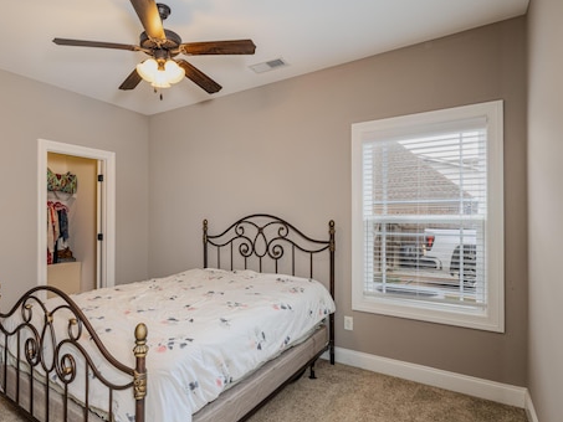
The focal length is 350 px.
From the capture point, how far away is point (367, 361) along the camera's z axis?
10.3 ft

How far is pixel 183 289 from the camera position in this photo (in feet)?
9.05

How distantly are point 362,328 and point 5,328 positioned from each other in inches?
106

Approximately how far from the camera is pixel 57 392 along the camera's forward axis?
1.72m

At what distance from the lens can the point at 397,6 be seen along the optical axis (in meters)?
2.51

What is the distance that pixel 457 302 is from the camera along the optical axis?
9.34 feet

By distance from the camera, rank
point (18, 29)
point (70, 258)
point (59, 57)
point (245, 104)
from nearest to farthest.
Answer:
point (18, 29) < point (59, 57) < point (245, 104) < point (70, 258)

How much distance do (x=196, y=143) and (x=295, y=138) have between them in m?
1.31

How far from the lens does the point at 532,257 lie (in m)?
2.43

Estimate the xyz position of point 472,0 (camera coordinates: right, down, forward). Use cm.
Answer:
(121, -136, 250)

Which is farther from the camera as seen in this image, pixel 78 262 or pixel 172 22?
pixel 78 262

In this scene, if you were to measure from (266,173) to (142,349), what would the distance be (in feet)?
8.36

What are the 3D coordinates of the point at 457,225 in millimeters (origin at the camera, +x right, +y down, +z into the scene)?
(1295, 110, 2860)

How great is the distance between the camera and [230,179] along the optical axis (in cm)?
390

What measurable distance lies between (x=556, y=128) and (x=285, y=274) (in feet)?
7.65

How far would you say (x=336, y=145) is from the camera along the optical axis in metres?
3.32

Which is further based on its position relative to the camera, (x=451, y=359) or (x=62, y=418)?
(x=451, y=359)

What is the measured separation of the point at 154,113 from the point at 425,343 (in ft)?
12.9

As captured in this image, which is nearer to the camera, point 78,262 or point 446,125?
point 446,125

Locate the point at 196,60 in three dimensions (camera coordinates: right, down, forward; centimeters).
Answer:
(-76, -133, 306)

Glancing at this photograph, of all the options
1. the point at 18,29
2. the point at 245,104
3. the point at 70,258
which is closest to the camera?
the point at 18,29

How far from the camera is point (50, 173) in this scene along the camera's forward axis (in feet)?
14.8

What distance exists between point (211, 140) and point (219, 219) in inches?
35.9
